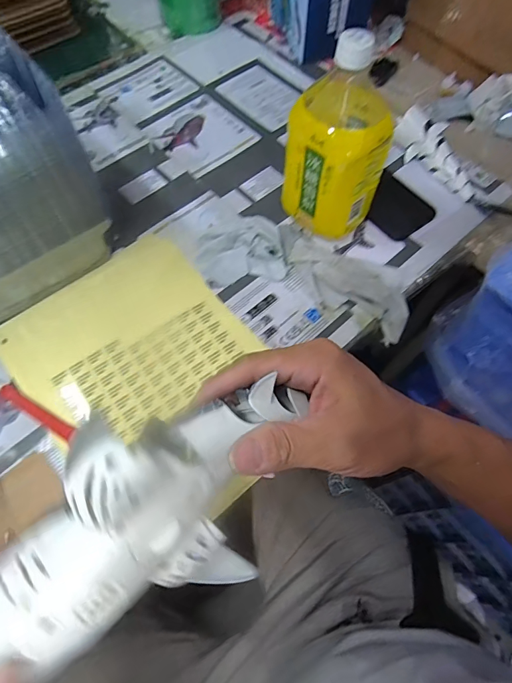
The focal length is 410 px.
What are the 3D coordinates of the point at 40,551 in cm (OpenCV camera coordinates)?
(-9.6, 9.4, 18.1)

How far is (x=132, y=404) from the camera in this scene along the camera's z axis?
40.2cm

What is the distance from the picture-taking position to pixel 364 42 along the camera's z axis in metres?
0.34

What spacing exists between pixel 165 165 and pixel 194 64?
0.23 m

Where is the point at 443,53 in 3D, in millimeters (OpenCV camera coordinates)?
(298, -458, 646)

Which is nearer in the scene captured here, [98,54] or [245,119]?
[245,119]

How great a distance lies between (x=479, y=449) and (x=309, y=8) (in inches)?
25.59

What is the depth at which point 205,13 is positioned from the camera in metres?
0.68

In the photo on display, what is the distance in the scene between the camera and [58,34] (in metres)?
0.68

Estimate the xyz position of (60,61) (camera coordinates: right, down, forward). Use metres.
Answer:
(-0.314, -0.450, 0.653)

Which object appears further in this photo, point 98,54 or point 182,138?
point 98,54

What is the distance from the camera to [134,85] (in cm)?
63.5

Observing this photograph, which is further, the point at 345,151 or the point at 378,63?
the point at 378,63

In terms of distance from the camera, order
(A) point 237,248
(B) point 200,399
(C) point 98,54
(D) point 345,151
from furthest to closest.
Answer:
(C) point 98,54
(A) point 237,248
(D) point 345,151
(B) point 200,399

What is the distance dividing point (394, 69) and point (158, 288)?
1.761 feet

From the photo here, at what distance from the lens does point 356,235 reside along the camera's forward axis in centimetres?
51.1

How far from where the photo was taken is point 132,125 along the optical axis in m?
0.59

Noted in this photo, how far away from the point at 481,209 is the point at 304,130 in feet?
0.91

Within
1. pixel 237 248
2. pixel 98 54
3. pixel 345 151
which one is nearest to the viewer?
pixel 345 151

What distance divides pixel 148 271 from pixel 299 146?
0.21 m

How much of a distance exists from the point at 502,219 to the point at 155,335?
1.508 ft

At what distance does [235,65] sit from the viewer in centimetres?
65.5

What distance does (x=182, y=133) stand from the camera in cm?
58.4
